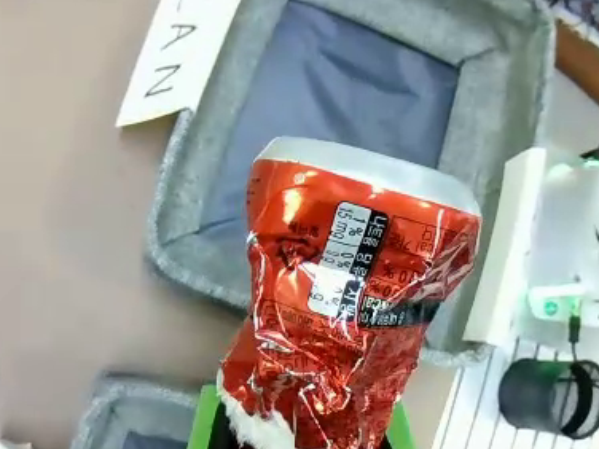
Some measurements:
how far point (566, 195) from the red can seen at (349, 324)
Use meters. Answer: ~0.515 meters
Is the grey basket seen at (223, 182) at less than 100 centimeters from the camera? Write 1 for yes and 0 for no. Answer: 1
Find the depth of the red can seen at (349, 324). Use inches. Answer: Maybe 4.0 inches.
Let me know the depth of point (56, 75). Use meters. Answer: 0.403 meters, roughly.
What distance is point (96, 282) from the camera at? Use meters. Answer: Depth: 0.383 meters.
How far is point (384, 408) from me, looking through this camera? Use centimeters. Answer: Looks like 11.3 centimeters.
